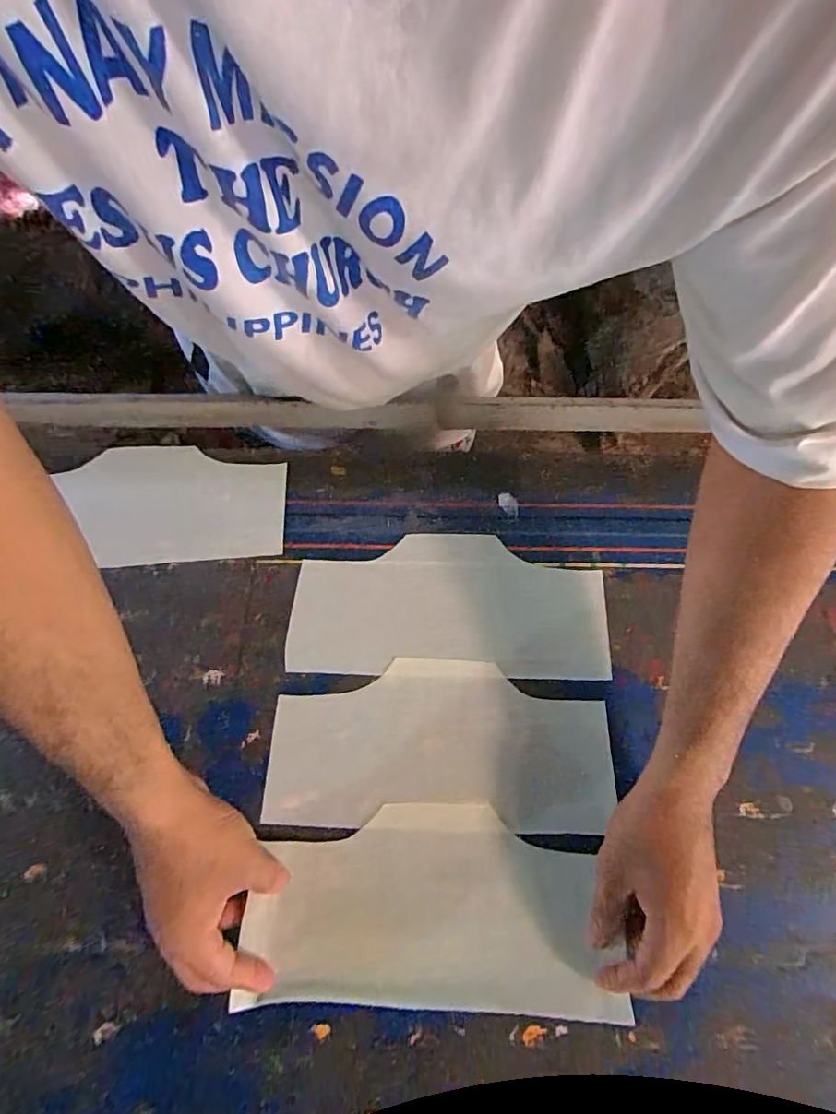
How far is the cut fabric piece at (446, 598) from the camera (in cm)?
48.6
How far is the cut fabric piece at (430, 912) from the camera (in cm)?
39.5
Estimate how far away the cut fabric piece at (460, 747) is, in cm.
44.7
